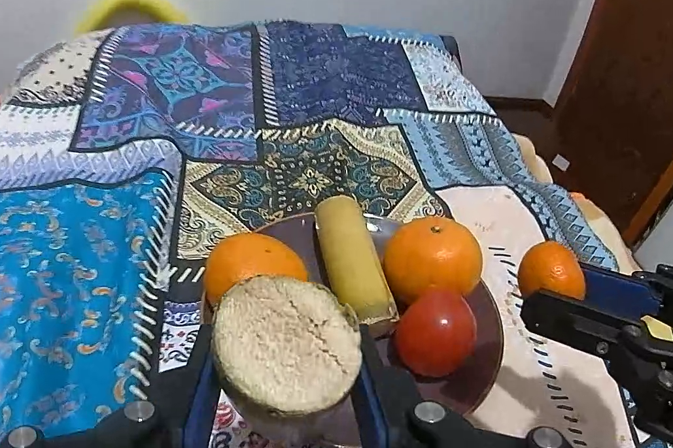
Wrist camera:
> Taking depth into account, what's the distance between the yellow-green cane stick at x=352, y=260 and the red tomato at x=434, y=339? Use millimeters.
75 millimeters
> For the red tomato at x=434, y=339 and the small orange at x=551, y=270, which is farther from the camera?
the red tomato
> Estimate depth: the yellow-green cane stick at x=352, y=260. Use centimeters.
25.1 centimeters
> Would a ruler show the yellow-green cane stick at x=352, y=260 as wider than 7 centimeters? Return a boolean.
false
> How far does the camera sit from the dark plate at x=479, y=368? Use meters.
0.214 meters
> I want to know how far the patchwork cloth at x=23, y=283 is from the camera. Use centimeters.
22.0 centimeters
